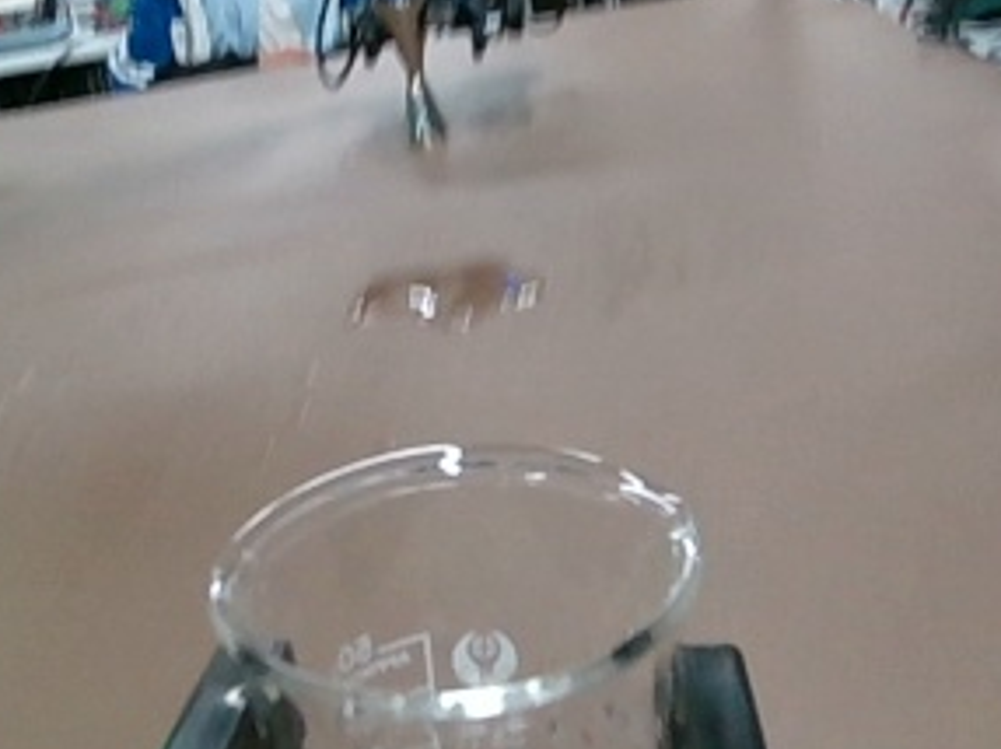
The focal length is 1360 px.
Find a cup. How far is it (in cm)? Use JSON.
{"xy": [449, 617], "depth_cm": 16.8}
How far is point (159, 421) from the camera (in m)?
0.593
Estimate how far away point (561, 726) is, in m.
0.130
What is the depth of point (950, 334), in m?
0.542
